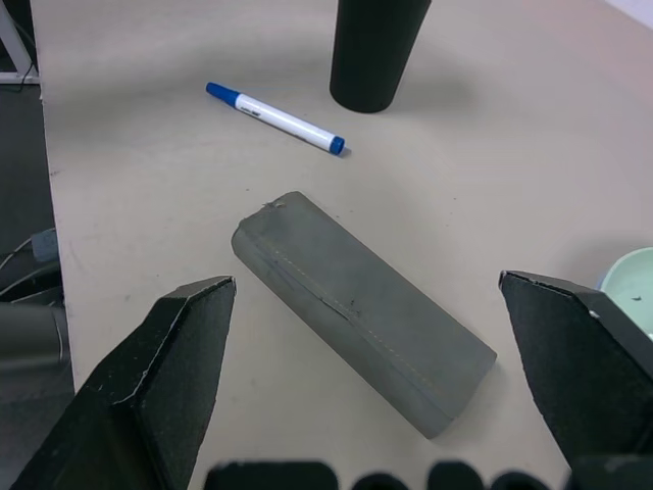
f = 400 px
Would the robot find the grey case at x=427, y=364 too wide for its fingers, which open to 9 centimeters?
No
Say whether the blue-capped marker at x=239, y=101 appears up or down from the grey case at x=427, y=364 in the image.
Up
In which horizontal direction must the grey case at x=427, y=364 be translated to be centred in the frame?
Left
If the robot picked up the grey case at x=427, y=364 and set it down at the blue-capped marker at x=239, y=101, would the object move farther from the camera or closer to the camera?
Farther
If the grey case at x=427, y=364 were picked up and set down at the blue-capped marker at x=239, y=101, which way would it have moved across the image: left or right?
Left
